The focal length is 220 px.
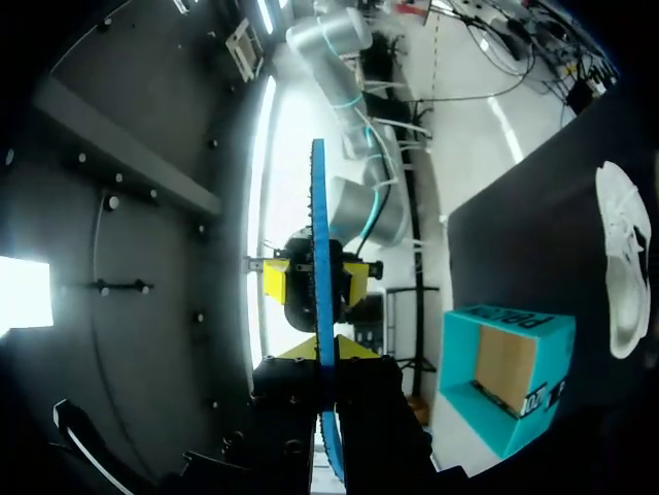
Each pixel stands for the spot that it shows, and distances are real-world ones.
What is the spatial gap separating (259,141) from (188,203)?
5.217 feet

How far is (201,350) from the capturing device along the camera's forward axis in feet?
8.256

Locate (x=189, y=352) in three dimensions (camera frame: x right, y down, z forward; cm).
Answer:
(-188.1, 133.1, 226.5)

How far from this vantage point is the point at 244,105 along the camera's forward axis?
128.89 inches

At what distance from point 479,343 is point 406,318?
8.552 feet

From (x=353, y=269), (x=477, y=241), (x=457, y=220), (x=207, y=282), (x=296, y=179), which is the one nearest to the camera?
(x=353, y=269)

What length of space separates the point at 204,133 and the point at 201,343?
319.1 centimetres

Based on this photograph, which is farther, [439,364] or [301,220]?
[301,220]

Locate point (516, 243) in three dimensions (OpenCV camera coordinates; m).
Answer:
(0.493, -0.024, 0.417)

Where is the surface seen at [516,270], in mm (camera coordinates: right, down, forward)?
(496, 47, 419)

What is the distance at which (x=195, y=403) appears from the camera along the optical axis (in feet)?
6.686

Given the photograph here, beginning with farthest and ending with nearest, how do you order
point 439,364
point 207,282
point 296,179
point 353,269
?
point 296,179, point 207,282, point 439,364, point 353,269

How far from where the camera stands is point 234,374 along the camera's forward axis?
2755mm

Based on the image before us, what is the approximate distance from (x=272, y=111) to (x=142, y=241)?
3.255 metres

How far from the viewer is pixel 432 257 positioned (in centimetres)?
270.0

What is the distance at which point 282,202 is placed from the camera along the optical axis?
10.507 ft

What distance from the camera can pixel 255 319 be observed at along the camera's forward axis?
113.81 inches

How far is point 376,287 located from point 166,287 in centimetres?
280.0

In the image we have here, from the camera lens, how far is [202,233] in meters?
2.898

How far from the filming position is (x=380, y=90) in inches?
138.64

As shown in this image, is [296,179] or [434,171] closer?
[434,171]

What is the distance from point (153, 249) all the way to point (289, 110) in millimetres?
3302

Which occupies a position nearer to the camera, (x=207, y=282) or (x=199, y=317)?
(x=199, y=317)
